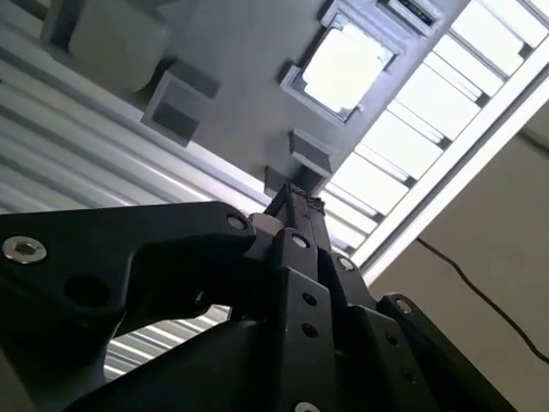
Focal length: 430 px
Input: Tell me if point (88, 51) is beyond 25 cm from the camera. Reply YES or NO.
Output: NO
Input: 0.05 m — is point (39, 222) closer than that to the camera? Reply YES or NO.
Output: NO
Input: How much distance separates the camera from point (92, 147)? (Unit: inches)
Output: 13.0 in
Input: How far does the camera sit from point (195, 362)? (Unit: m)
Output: 0.071 m
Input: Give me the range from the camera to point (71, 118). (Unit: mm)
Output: 322 mm
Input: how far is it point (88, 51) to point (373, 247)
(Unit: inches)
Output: 11.1 in
